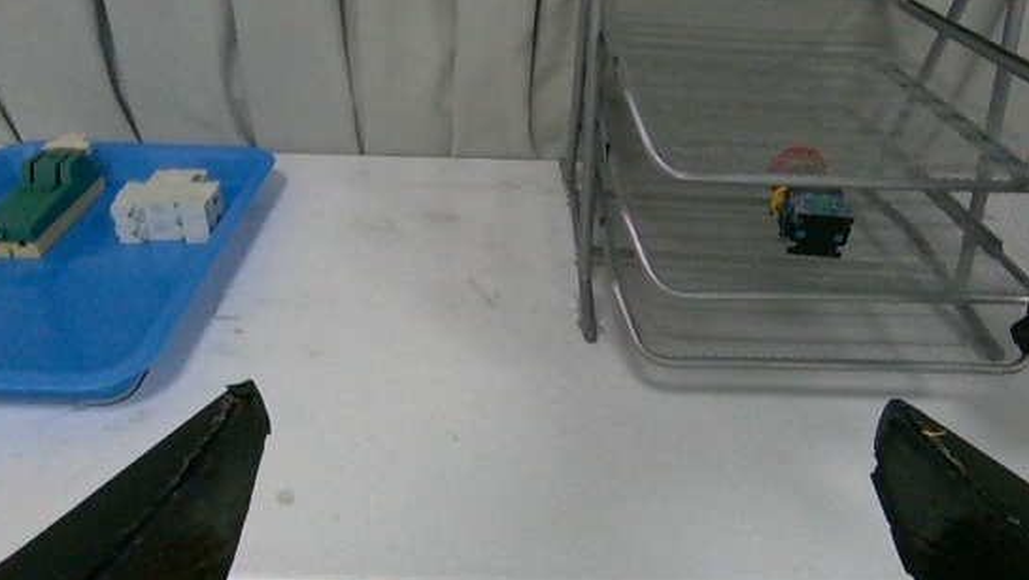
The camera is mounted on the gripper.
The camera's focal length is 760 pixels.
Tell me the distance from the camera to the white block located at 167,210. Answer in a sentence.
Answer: The white block located at 167,210 lies at roughly 58.4 centimetres from the camera.
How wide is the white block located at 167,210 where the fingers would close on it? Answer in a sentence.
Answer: To fit around the white block located at 167,210, the fingers should spread 8.3 centimetres.
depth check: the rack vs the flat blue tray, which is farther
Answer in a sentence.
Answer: As for the rack and the flat blue tray, the farther away is the rack.
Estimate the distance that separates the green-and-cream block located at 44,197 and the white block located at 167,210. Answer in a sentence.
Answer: The white block located at 167,210 lies at a distance from the green-and-cream block located at 44,197 of about 11.6 centimetres.
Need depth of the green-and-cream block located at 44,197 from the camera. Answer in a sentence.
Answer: In this image, the depth of the green-and-cream block located at 44,197 is roughly 61.0 centimetres.
